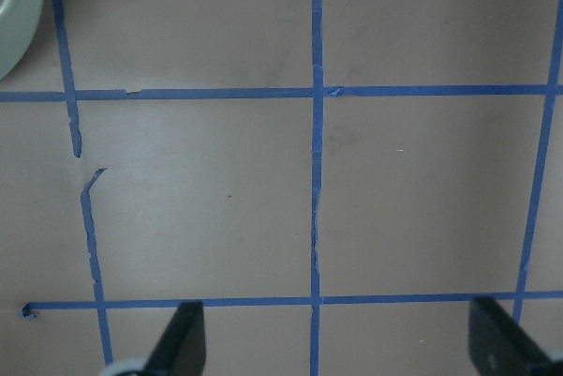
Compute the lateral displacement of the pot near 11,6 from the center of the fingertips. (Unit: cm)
Best guess: 26.2cm to the left.
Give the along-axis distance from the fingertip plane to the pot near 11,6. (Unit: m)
Around 0.229m to go.
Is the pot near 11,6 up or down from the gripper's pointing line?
The gripper should go up.
